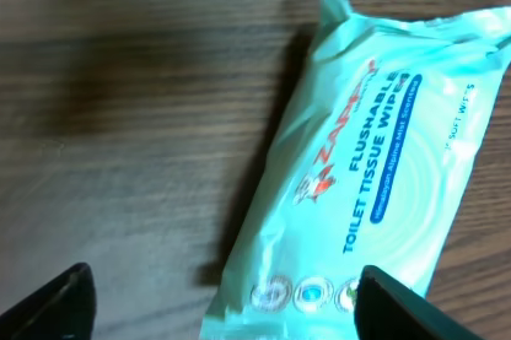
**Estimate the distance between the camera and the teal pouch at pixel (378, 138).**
12.1 centimeters

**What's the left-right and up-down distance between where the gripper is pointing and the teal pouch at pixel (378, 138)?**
right: 4.7 centimeters, then up: 2.1 centimeters

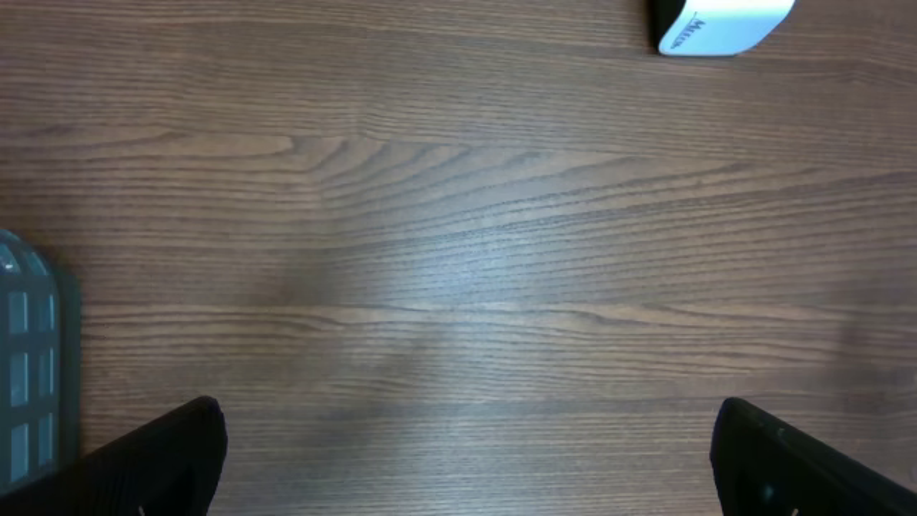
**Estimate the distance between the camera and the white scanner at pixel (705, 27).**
35.4 centimeters

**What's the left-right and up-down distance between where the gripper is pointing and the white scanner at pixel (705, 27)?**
right: 18.7 centimeters, then up: 7.6 centimeters

